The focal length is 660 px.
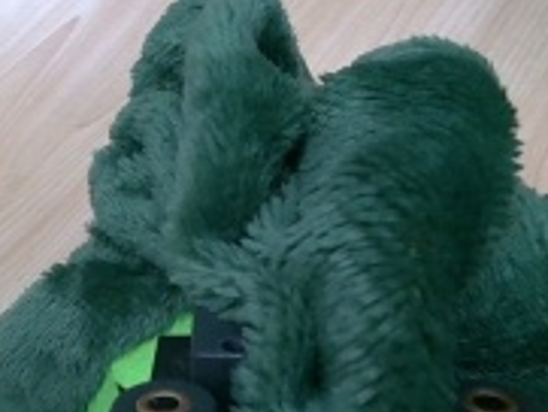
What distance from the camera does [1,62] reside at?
364 mm

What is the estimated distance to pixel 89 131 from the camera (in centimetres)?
34.6

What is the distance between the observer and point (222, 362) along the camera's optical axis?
0.251ft

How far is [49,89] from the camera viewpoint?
0.357 m

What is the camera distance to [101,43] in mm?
371

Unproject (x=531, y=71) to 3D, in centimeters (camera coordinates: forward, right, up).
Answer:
(37.3, 13.7, 7.2)

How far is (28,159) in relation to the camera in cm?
33.8

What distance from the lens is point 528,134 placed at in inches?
13.99

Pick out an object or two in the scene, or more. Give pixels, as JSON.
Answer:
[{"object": "cloth", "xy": [337, 219]}]

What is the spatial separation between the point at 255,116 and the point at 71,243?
0.830 ft

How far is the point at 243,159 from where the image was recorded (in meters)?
0.084

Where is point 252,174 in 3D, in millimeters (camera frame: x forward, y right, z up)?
(85, -3, 4)
